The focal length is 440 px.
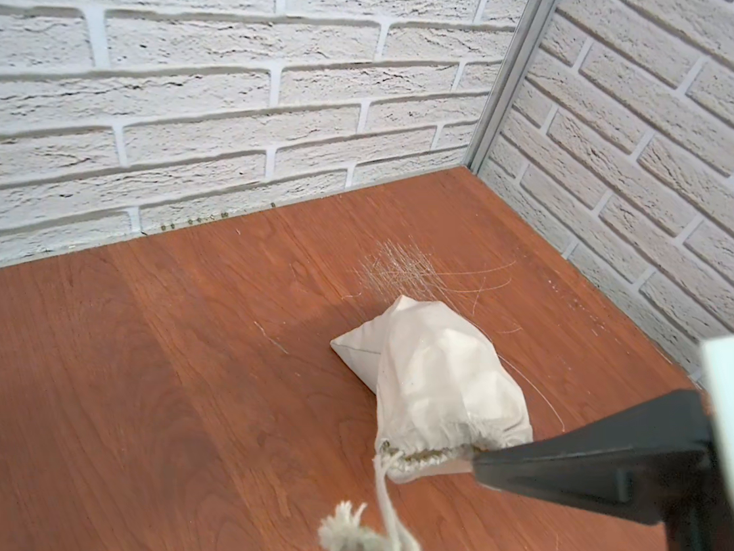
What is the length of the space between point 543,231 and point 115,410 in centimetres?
68.6

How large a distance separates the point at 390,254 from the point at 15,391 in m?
0.416

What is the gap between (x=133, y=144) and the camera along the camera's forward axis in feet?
1.586

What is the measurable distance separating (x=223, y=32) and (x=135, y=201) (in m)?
0.196

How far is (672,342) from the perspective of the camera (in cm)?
64.3

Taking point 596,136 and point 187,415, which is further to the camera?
point 596,136

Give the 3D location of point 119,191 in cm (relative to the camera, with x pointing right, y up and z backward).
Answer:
(-26.5, 8.2, -50.4)

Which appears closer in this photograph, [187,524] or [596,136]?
[187,524]

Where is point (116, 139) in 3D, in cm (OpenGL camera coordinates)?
(-24.8, 12.4, -47.0)

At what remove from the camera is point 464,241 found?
0.664 meters

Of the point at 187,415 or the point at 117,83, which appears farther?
the point at 117,83

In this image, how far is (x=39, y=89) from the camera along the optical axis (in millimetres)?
411

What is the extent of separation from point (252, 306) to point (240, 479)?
18.1cm

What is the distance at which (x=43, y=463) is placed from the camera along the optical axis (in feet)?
1.122

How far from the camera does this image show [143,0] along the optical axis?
416 millimetres

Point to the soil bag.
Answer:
(439, 378)

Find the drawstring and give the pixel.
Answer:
(397,536)

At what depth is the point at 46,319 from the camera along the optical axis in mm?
428

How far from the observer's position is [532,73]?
73.6 centimetres
